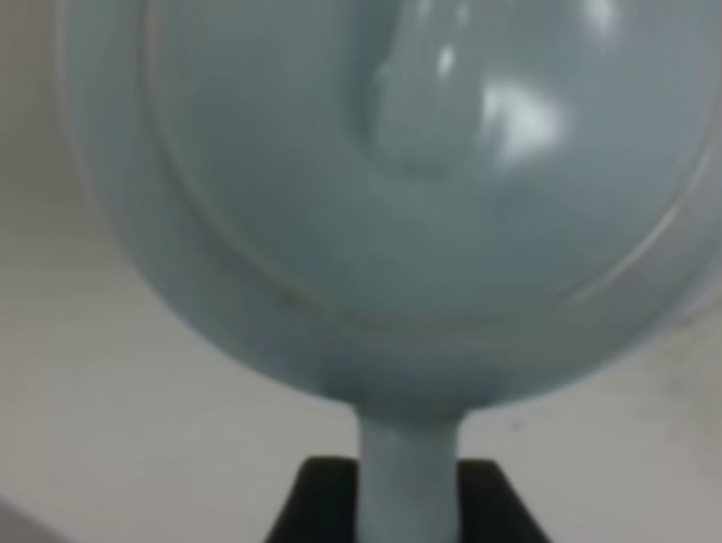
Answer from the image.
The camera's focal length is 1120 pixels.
The estimated depth of point [23, 361] from the camera is 341 mm.
A straight line from point [135, 383] to point [161, 449] would be 27 mm long.
The distance of point [113, 277] from point [23, 361] is about 51 mm.
